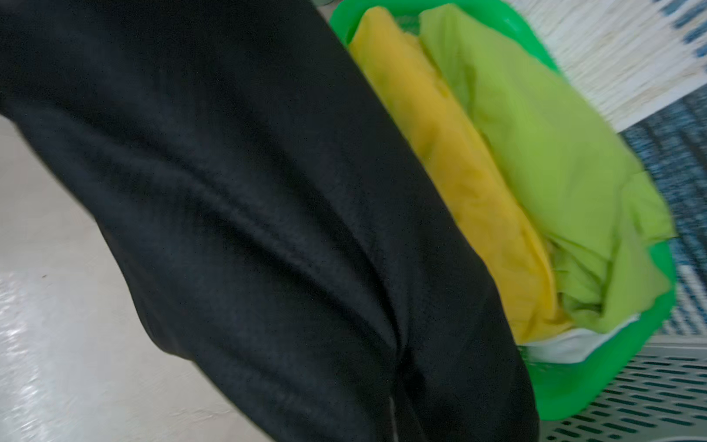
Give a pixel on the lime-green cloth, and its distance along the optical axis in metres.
(532,143), 0.239 metres
